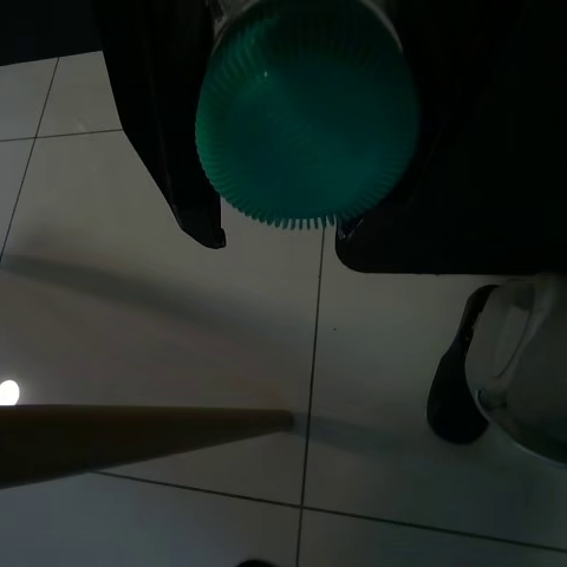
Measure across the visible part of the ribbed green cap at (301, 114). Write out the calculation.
Actual size ≈ 3.3 cm
Opposite edges: (196, 114), (418, 114)
Size in pixels = 418 − 196 = 222 px
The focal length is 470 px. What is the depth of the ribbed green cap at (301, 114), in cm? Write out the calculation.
Depth = focal length × actual size / size in pixels = 470 × 3.3 / 222 = 7.0 cm
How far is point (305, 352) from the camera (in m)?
0.638
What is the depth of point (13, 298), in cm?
83.5
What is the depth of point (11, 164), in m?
0.947
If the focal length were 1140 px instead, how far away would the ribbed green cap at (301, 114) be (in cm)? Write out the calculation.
Depth = focal length × actual size / size in pixels = 1140 × 3.3 / 222 = 16.9 cm
